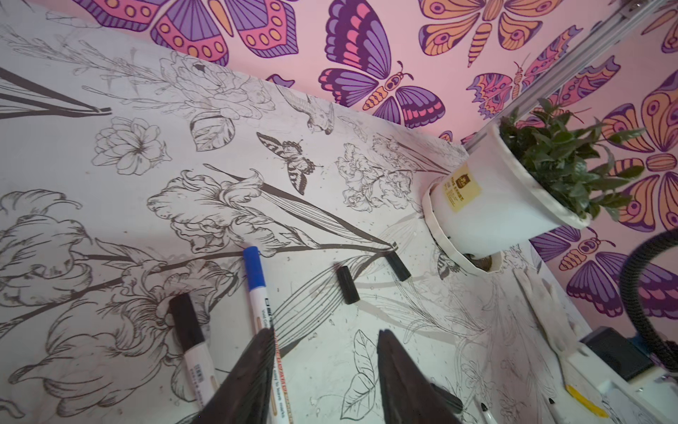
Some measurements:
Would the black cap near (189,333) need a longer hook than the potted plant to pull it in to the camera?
no
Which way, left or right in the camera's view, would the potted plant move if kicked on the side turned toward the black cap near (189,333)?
right
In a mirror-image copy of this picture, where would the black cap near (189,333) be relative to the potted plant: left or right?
right
